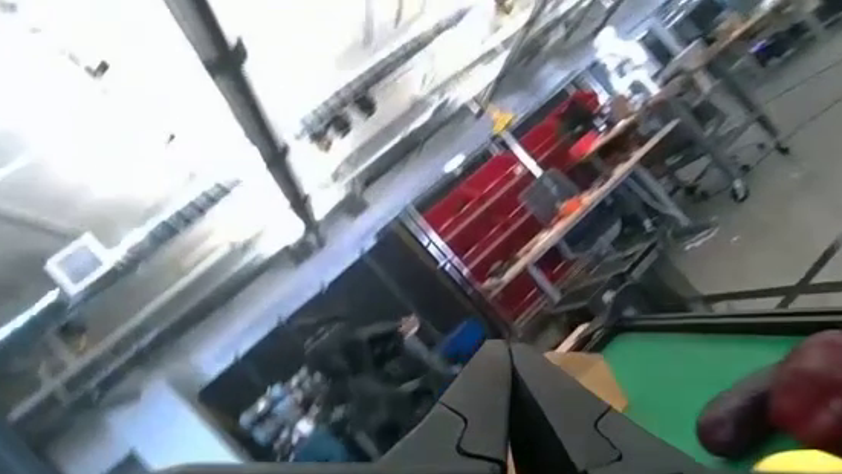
> what is distance of the dark-red apple-like fruit at (x=838, y=379) to the camera
I need it in centimeters. Round it.
31 cm.
> Please report the distance between the fingertips and the eggplant at (x=735, y=427). I need it in centimeters. Round it.
36 cm.
> what in-plane offset gets the end effector aligned with the dark-red apple-like fruit at (x=838, y=379) in the wrist cam view
I need it in centimeters. Round it.
23 cm to the right, then 12 cm down.
